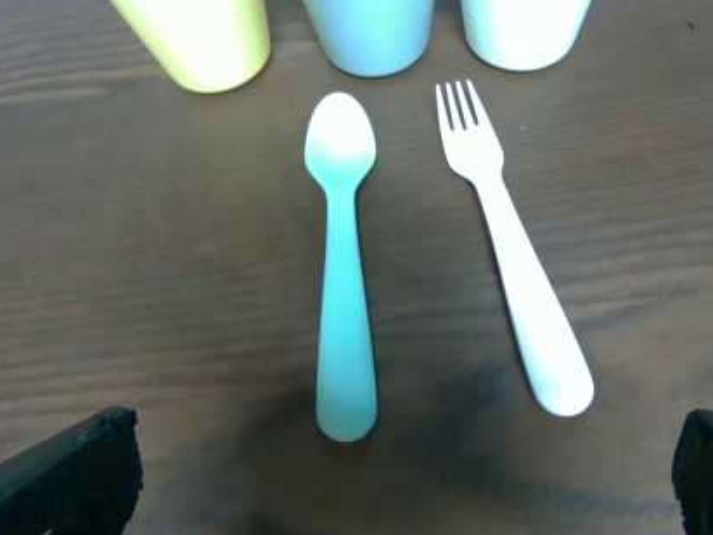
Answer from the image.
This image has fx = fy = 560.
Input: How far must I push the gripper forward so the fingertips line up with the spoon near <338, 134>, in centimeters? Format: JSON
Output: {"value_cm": 19.0}
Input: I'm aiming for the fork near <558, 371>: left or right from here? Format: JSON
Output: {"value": "right"}
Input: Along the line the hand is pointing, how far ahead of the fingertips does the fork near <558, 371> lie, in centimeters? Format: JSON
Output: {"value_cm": 9.2}
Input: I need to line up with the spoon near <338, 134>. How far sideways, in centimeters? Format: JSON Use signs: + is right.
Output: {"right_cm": -2.8}
